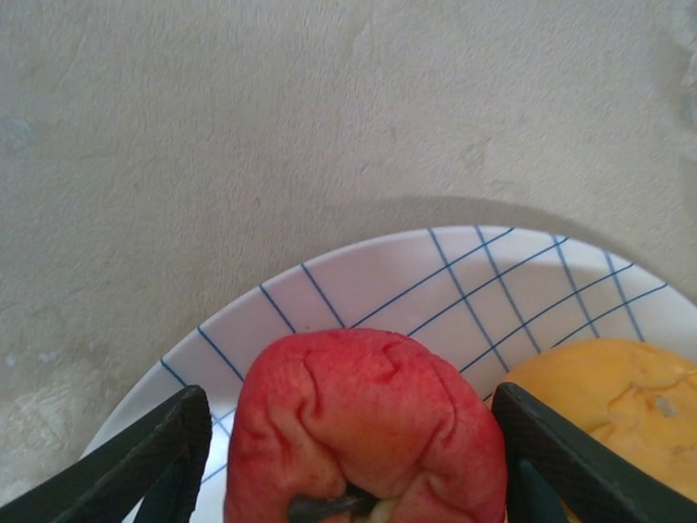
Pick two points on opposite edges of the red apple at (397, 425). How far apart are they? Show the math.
Actual size: about 5.0 cm
Opposite edges: (233, 425), (498, 425)
Size in pixels = 498 - 233 = 265 px
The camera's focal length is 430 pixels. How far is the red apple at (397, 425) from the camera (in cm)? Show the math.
Distance = focal length * actual size / size in pixels = 430 * 5.0 / 265 = 8.1 cm
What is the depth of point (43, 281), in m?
0.116
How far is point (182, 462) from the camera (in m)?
0.085
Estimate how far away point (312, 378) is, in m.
0.079
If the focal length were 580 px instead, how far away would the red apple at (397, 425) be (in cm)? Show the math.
Distance = focal length * actual size / size in pixels = 580 * 5.0 / 265 = 10.9 cm
